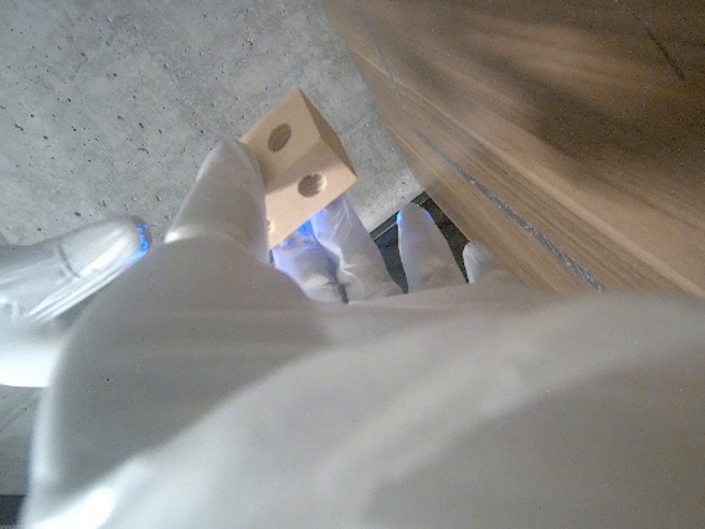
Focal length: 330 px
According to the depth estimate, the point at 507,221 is 36.4 cm from the camera.
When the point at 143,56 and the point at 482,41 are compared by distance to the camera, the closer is the point at 482,41.
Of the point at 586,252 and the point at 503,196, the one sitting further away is the point at 503,196.
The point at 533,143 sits 22.0 cm from the camera.
